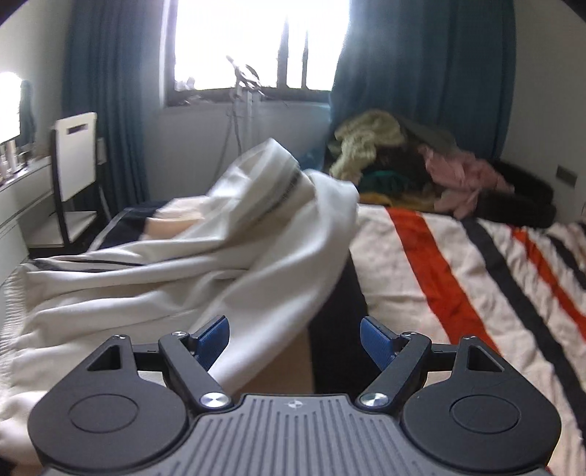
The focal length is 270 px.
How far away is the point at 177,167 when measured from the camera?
1.577 meters

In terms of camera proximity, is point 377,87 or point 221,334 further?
point 377,87

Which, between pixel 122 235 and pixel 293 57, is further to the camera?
pixel 293 57

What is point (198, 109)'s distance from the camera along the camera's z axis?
4.641 ft

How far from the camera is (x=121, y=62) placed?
3.506 feet

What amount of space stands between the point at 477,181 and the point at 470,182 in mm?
61

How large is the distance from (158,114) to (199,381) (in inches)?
71.73

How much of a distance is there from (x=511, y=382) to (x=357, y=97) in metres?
1.664

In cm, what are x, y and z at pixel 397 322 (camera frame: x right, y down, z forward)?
(14.6, 9.4, 37.1)

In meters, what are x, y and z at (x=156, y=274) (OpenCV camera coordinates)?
(-0.181, 0.023, 0.325)

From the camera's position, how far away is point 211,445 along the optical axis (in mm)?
45

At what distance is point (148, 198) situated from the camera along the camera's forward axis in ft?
5.347

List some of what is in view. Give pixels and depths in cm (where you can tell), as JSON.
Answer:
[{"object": "white chair", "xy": [73, 160], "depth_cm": 88.4}, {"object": "white dresser", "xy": [22, 204]}]

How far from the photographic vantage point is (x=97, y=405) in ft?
0.158

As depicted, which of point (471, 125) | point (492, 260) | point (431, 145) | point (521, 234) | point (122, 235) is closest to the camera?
point (122, 235)

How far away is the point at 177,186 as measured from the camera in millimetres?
1637

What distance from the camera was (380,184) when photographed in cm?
120.8

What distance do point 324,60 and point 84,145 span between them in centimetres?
146.6
